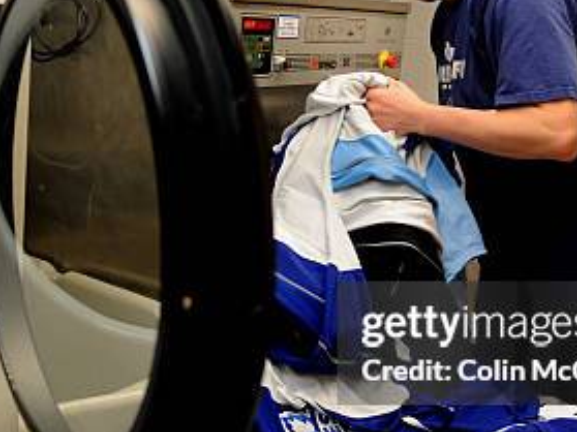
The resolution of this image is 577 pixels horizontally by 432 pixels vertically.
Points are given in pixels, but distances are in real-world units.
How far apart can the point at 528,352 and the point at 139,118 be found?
3.48 feet

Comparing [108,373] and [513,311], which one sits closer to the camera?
[108,373]

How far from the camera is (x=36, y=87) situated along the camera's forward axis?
53.9 inches

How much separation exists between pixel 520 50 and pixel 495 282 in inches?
19.8

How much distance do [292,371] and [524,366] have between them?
549 mm

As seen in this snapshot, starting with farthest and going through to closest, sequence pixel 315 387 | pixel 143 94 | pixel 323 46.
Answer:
1. pixel 323 46
2. pixel 315 387
3. pixel 143 94

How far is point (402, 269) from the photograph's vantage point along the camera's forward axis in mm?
1531

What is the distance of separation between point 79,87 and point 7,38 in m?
0.25

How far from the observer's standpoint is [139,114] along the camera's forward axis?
1132 millimetres

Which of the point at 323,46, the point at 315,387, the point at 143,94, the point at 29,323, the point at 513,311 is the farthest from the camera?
the point at 323,46

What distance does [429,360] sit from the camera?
162cm

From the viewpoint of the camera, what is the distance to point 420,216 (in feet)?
5.06

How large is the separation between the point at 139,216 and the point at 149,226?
43 millimetres

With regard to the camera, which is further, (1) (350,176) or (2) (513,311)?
(2) (513,311)

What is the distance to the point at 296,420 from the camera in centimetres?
146

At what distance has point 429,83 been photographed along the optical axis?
11.6 feet

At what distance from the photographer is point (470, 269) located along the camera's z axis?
197 centimetres

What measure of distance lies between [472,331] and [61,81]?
2.92ft

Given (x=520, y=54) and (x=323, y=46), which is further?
(x=323, y=46)

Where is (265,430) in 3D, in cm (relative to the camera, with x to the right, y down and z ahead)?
(-4, 32, 136)

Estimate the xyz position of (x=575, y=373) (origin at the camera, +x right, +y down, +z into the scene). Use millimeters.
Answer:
(576, 316, 1863)

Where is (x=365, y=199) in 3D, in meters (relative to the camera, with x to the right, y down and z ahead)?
(0.13, -0.03, 1.55)

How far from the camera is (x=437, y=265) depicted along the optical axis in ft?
5.12
